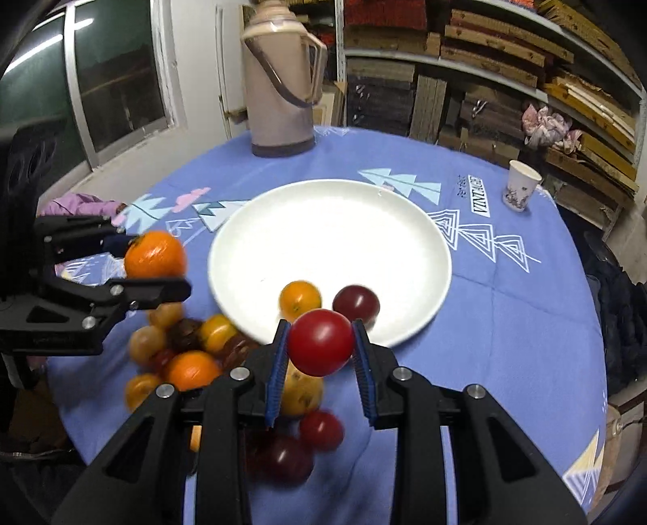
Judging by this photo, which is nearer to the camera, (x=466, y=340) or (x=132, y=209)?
(x=466, y=340)

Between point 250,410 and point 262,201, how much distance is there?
0.291m

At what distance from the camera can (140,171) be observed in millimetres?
1016

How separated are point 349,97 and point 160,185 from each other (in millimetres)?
1232

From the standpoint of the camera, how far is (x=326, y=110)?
122.2 cm

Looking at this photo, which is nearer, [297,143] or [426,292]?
[426,292]

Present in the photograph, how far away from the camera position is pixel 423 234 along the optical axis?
0.905 feet

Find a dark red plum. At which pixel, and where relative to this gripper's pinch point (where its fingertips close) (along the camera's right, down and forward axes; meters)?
(356, 304), offset (0.028, -0.006, 0.064)

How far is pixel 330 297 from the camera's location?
0.242 metres

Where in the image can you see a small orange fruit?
(300, 299)

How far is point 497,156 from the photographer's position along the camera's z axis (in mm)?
966

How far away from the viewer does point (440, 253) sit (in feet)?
0.804

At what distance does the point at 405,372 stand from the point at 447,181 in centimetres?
46.2

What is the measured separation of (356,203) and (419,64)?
1.237m

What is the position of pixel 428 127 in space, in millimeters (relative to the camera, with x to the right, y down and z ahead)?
(607, -776, 1130)

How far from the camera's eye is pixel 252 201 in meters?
0.311

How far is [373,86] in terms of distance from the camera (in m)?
1.100

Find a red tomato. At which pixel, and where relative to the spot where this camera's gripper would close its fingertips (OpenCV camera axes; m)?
(320, 341), offset (-0.001, -0.005, -0.031)

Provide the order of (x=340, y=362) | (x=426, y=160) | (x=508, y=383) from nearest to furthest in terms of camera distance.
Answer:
(x=340, y=362), (x=508, y=383), (x=426, y=160)

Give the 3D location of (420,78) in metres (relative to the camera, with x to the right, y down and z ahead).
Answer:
(0.536, -0.996, 0.956)
